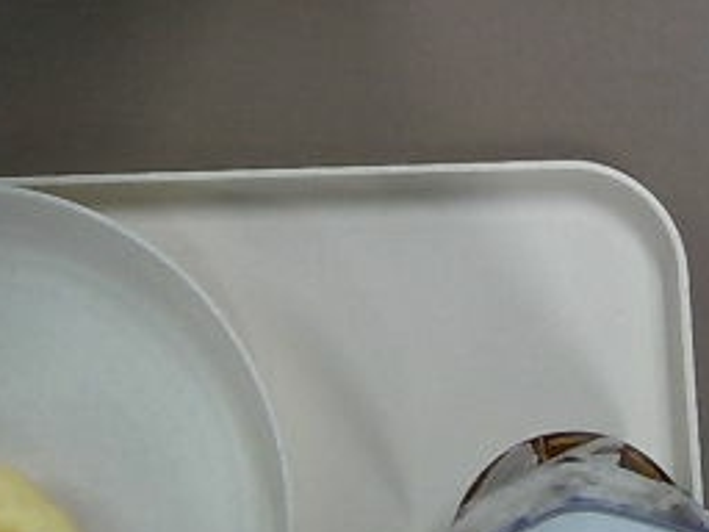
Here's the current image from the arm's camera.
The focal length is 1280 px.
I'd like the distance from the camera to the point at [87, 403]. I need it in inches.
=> 15.4 in.
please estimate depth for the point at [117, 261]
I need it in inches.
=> 15.1 in.
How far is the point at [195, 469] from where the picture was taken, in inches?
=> 15.2 in.
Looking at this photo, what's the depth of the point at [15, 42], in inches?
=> 16.2 in.
